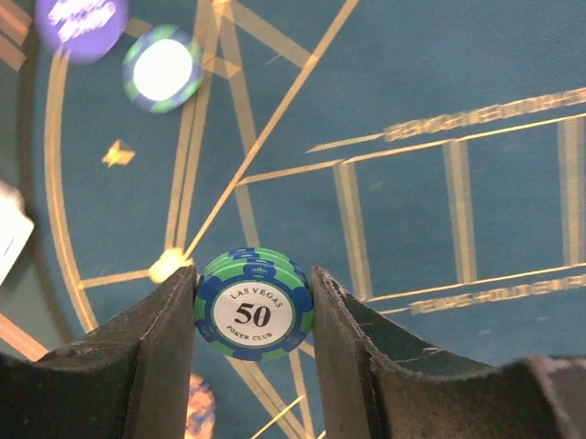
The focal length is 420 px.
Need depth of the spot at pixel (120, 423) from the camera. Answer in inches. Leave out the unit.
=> 2.4
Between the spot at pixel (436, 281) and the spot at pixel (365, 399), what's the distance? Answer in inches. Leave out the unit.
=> 7.9
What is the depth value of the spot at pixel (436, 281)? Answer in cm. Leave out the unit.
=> 26.2
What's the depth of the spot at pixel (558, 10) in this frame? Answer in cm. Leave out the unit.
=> 22.8
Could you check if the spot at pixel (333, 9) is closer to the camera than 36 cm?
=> Yes.
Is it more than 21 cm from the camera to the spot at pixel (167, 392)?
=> No.
